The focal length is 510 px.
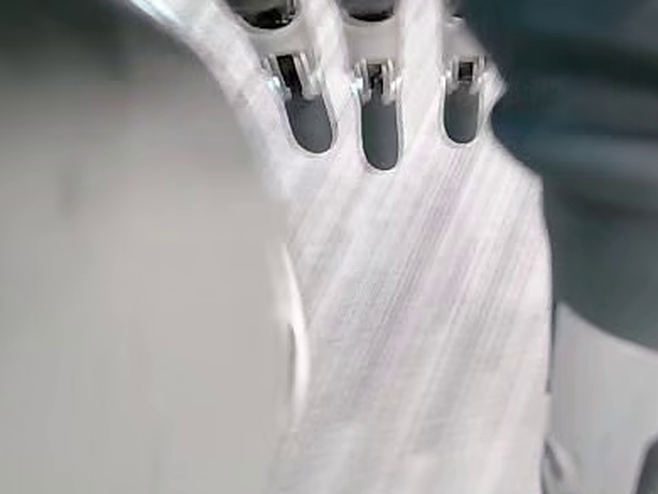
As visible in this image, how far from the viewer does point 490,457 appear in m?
0.592

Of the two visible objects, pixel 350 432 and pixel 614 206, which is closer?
pixel 614 206

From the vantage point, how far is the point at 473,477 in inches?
23.01

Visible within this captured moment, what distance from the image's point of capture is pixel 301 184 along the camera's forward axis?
1.811 feet

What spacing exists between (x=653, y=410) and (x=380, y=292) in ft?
1.681

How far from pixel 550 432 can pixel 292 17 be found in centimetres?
10.2

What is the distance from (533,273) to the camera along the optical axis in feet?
2.062

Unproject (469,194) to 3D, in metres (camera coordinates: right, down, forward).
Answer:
(0.175, -0.066, 0.610)

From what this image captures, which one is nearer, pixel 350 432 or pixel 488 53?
pixel 488 53

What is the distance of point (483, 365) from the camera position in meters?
0.599

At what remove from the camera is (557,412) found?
68 millimetres

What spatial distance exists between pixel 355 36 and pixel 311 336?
435mm

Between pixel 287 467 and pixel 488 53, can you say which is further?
pixel 287 467

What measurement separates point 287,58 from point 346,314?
430 millimetres

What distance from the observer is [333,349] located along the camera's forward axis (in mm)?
549

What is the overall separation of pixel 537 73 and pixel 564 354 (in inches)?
1.42

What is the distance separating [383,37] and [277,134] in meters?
0.420

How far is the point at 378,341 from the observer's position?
56.4cm

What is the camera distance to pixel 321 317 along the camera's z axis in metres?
0.548

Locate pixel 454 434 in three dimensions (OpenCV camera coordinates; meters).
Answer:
(0.146, 0.217, 0.581)

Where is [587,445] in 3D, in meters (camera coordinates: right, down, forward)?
(0.035, 0.027, 0.066)
